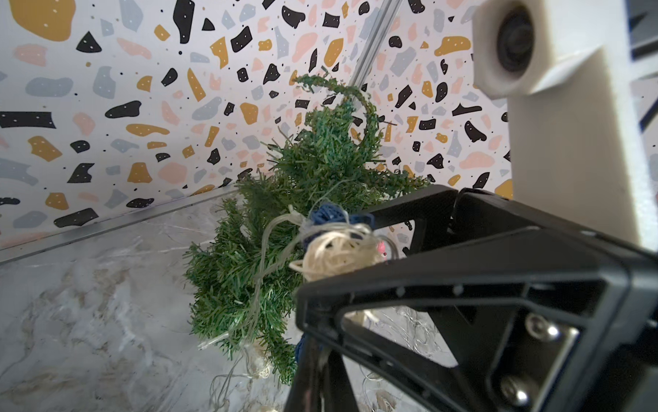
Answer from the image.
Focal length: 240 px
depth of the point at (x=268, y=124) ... 62.7 centimetres
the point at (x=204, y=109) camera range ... 47.5 centimetres
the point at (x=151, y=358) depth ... 36.4 centimetres
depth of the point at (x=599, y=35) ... 6.5 centimetres
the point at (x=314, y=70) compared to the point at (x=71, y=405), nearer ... The point at (x=71, y=405)
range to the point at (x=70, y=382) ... 31.6 centimetres
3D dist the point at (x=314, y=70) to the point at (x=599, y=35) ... 61.3 centimetres
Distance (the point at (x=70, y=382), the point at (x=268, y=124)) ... 55.2 centimetres
